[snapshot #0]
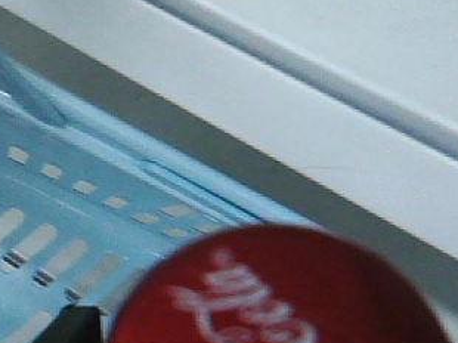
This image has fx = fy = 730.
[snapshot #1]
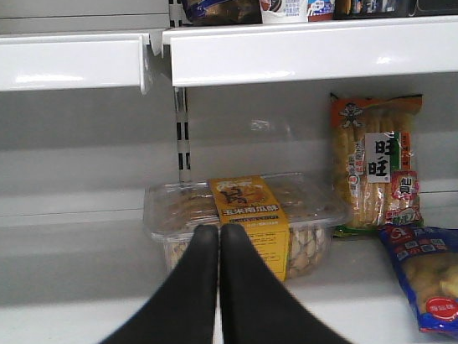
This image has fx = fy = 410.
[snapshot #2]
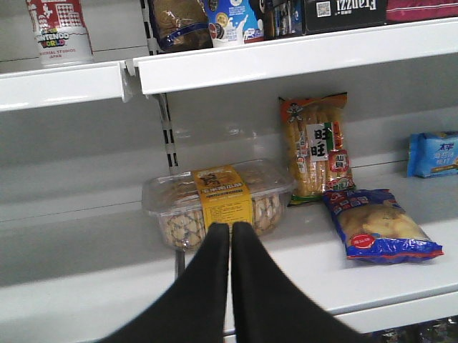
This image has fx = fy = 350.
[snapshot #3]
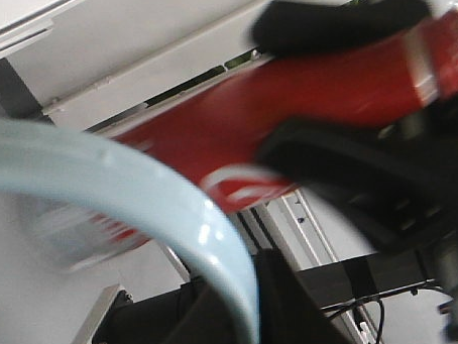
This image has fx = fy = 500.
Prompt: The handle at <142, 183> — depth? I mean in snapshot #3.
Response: 3.3 inches.

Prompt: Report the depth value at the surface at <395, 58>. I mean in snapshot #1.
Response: 9.3 inches.

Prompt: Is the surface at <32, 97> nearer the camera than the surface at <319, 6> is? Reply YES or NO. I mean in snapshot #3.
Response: NO.

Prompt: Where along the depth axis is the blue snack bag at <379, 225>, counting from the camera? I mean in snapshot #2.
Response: 19.5 inches.

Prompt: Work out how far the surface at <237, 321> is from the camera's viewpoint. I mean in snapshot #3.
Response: 3.4 inches.

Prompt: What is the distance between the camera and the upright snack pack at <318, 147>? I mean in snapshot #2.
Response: 25.9 inches.

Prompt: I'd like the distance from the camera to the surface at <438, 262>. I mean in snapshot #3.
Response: 8.5 inches.

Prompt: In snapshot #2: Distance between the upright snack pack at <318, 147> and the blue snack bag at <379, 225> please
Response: 8.0 inches.

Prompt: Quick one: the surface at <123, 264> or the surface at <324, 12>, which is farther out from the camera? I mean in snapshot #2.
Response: The surface at <123, 264>.

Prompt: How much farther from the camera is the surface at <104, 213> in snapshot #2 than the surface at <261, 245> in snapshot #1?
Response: 10.4 inches.

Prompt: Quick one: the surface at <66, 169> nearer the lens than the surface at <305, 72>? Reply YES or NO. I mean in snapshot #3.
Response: YES.

